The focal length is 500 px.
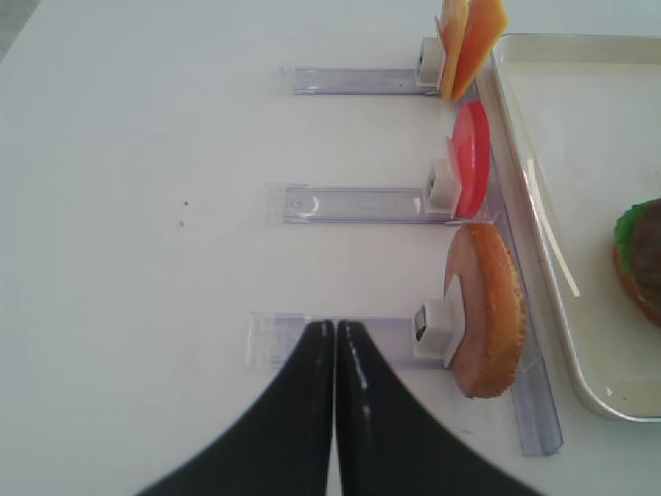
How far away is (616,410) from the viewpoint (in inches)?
11.53

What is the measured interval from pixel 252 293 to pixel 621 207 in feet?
0.95

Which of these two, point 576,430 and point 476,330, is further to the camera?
point 576,430

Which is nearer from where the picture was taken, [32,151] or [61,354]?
[61,354]

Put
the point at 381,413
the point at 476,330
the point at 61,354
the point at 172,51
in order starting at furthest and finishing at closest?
the point at 172,51 > the point at 61,354 > the point at 476,330 > the point at 381,413

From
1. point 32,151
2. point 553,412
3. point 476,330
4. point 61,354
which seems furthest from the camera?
point 32,151

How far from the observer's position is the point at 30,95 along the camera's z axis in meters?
0.51

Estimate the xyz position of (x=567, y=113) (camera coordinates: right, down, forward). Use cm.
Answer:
(21.3, -10.1, 46.0)

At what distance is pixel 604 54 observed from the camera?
1.623 feet

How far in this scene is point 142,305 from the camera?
14.45 inches

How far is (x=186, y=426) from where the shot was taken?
315 mm

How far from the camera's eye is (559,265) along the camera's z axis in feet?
1.19

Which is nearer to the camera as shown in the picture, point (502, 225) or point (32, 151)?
point (502, 225)

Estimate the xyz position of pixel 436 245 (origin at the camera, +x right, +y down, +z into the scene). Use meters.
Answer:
(0.080, 0.016, 0.385)

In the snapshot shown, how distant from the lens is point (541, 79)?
0.49m

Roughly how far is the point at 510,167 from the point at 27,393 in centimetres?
39.1

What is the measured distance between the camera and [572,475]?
0.28m

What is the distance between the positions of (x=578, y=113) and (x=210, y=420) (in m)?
0.40

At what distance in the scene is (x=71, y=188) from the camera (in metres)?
0.44

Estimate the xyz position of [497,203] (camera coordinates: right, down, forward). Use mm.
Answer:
(130, -17, 400)

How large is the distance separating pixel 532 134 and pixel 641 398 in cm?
23.0

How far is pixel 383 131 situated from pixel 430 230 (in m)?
0.12
